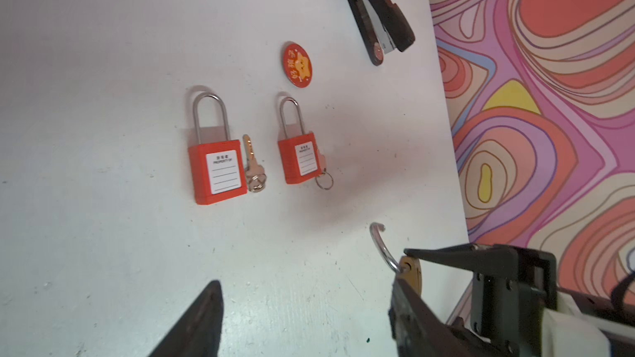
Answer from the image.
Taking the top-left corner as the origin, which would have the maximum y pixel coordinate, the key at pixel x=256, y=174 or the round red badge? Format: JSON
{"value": "the key"}
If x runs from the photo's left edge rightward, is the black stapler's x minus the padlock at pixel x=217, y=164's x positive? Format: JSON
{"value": "yes"}
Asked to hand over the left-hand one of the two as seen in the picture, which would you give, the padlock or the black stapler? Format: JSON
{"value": "the padlock"}
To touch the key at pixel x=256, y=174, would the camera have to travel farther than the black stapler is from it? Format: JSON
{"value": "no"}
